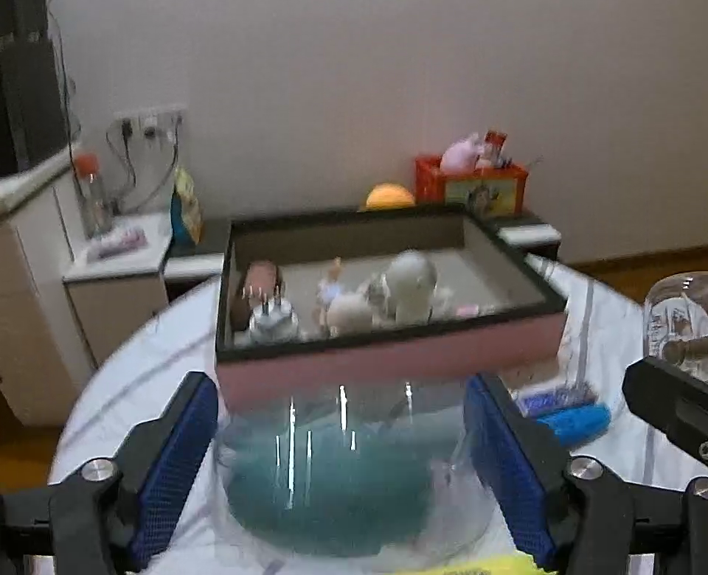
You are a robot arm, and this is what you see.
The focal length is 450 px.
**Question:** Can you tell how far point (567, 120) is from the camera? (in m)
**Answer:** Estimated at 1.51 meters.

**Question:** Which has the larger distance to the camera, point (257, 384) or point (30, 332)?
**Answer:** Point (30, 332) is further away.

**Question:** Which one is closer up, point (504, 269) or point (446, 125)?
**Answer:** Looks like point (504, 269).

